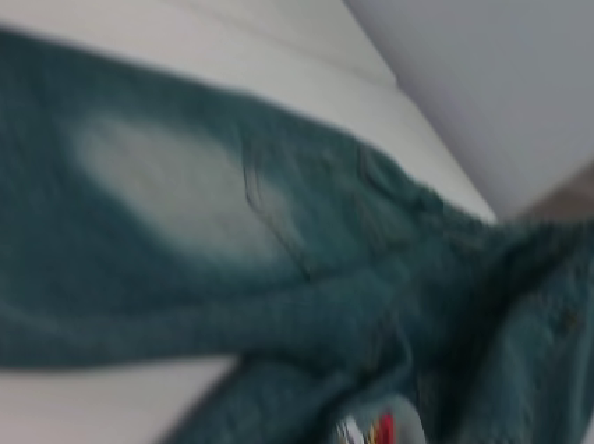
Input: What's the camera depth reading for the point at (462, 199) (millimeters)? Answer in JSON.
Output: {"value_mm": 861}
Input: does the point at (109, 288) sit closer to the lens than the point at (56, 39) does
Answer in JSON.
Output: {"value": true}
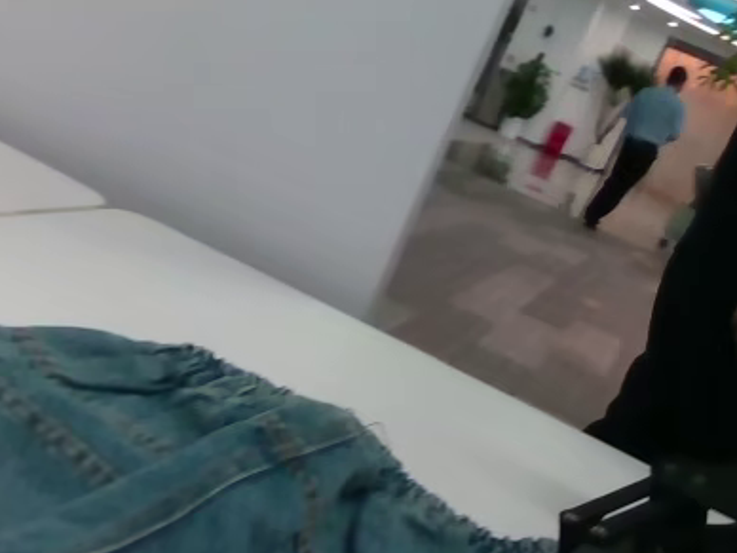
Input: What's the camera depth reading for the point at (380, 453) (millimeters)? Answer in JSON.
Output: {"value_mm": 476}
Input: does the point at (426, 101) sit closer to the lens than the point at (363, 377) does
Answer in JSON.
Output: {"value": false}
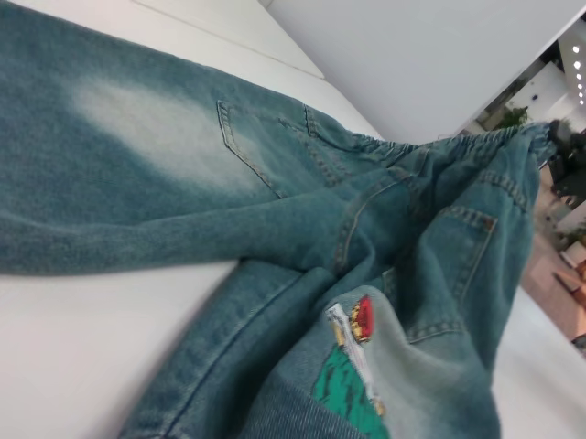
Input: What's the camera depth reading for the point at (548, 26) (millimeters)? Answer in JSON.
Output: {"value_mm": 783}
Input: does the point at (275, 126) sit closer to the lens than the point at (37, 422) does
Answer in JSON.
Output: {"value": false}
